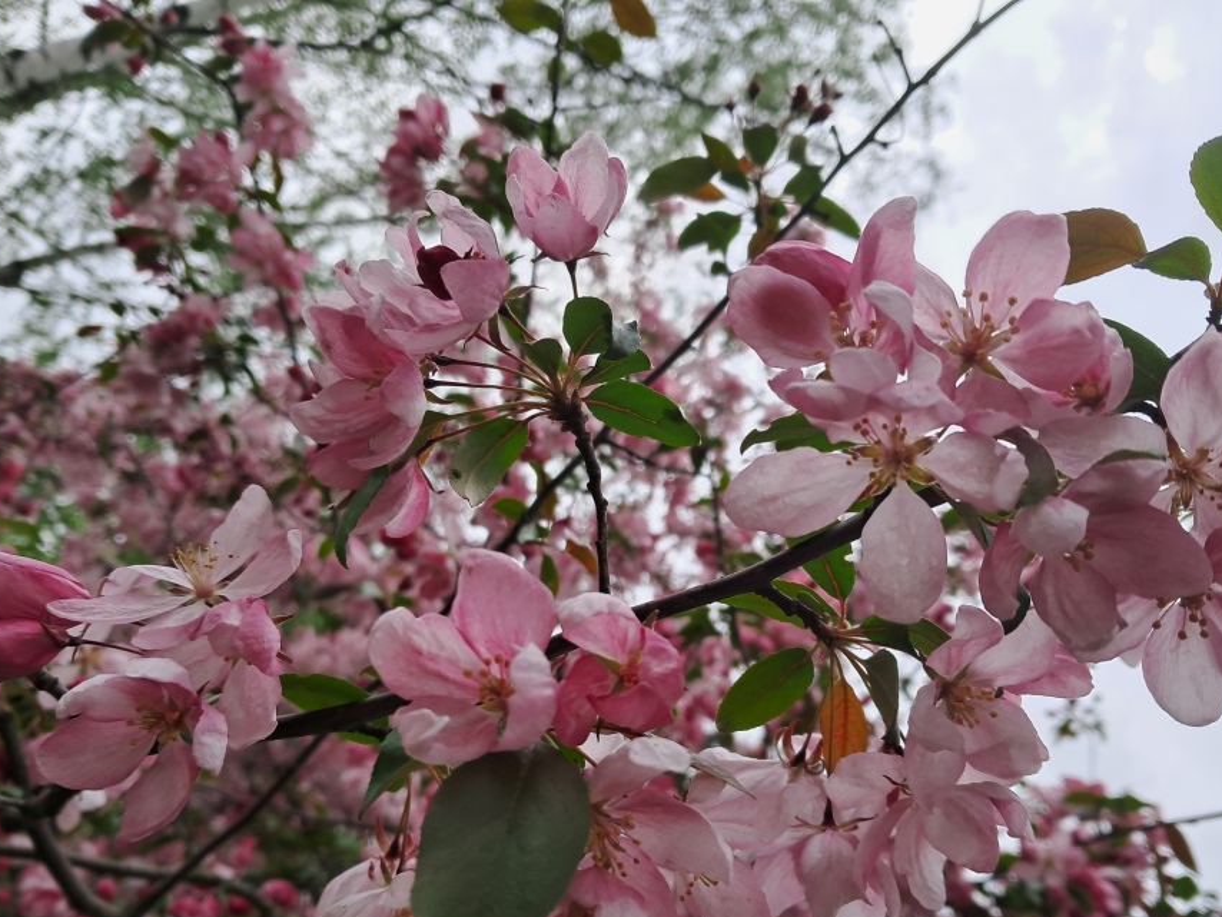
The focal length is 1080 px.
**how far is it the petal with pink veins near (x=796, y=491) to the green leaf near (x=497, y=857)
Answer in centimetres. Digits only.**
8.2

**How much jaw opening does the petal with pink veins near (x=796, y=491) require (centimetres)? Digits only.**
1.5

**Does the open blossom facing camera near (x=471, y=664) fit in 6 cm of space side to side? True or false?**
true

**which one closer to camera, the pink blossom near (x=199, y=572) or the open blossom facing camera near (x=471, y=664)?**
open blossom facing camera

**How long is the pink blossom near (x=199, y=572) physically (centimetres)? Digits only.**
5.2

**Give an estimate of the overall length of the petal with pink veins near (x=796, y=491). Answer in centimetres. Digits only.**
2.6

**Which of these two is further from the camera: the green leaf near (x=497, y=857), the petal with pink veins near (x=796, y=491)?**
petal with pink veins

